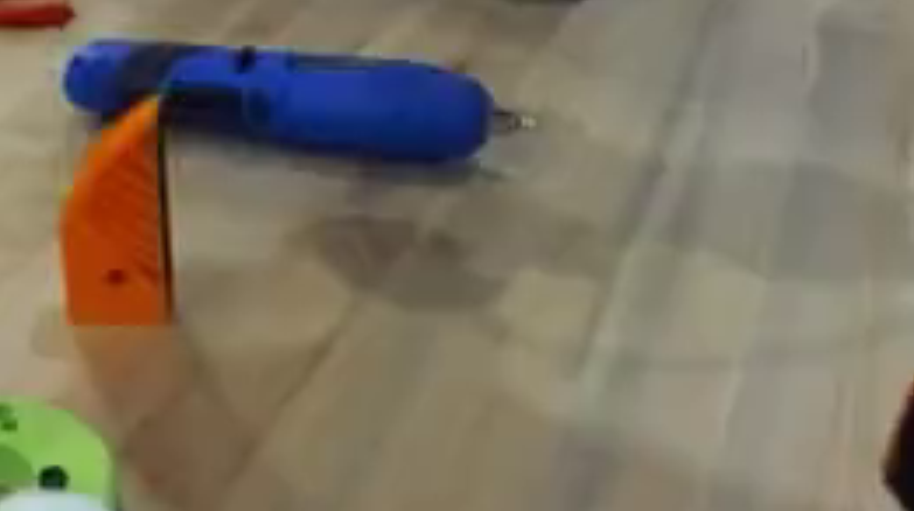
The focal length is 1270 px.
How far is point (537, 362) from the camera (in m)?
0.481
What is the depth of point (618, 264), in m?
0.538
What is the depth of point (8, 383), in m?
0.463
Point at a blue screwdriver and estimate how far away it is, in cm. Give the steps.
Pixel: (351, 106)
Endpoints: (64, 82), (496, 118)
Apparent size = √((496 - 64)² + (118 - 82)²) = 433 px
Physical size ≈ 20.8 cm
Depth = focal length · physical size / apparent size = 1270 · 20.8 / 433 = 61.0 cm
